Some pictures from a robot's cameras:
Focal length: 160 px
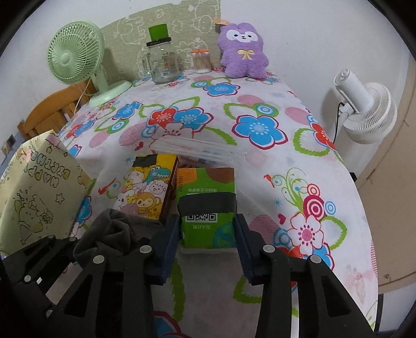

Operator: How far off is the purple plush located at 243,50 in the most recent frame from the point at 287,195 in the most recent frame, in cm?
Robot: 40.1 centimeters
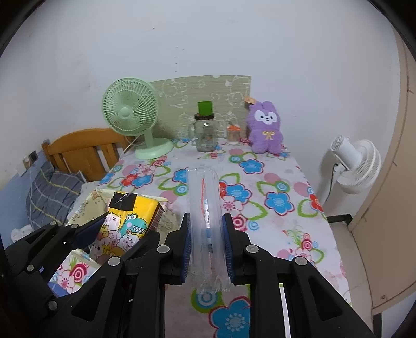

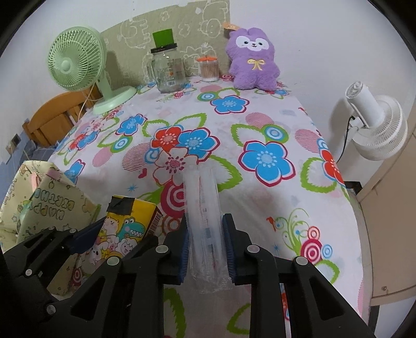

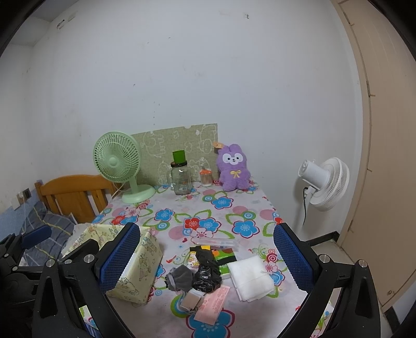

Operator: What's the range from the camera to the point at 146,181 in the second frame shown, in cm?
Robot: 48.2 centimeters
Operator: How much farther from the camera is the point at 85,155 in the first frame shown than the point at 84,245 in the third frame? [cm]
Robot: 13.0 centimeters
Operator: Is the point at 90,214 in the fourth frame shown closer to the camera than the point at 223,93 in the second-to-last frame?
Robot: No
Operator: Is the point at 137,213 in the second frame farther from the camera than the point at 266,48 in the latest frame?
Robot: No
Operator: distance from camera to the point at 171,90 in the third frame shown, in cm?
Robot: 38.7 centimeters
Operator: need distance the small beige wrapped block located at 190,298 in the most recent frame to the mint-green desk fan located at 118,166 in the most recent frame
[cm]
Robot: 52.1 centimeters
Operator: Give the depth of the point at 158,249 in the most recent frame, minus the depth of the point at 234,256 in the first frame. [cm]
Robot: 22.4 centimeters
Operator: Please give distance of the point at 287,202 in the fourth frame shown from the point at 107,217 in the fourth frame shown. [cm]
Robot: 96.0 centimeters
